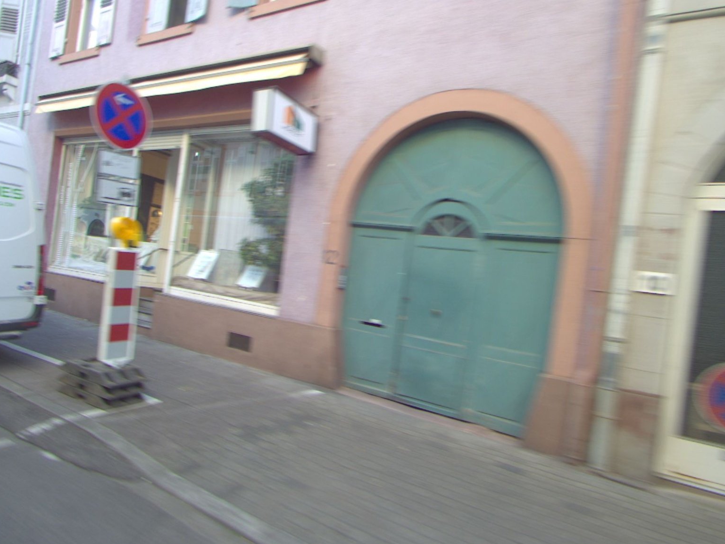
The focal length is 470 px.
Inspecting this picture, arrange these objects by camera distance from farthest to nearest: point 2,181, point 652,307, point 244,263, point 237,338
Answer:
point 244,263 → point 237,338 → point 2,181 → point 652,307

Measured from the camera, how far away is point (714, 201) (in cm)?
428

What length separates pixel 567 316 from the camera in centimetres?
454

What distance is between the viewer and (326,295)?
5945mm

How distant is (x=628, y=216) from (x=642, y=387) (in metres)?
1.49

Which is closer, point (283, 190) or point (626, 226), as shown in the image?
point (626, 226)

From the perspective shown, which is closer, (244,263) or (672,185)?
(672,185)

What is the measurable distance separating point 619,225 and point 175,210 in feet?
25.5

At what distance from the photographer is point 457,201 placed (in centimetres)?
540

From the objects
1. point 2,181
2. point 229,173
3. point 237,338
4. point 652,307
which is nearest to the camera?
point 652,307

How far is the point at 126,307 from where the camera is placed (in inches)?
172

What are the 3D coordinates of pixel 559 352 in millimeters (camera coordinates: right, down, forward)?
(1901, 750, 4531)

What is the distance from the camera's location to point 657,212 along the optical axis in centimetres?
425

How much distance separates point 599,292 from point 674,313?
693 millimetres

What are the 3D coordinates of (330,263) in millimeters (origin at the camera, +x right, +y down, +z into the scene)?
(-407, -101, 5867)

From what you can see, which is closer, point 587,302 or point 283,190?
point 587,302

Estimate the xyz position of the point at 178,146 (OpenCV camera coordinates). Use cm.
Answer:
(-314, -204, 788)

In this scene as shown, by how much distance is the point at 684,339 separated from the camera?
428 centimetres

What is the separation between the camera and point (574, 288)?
4521mm

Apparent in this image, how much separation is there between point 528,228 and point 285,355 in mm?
3345

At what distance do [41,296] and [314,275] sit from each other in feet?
10.4

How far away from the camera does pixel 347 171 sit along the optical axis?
5937 millimetres

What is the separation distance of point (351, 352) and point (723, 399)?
373cm
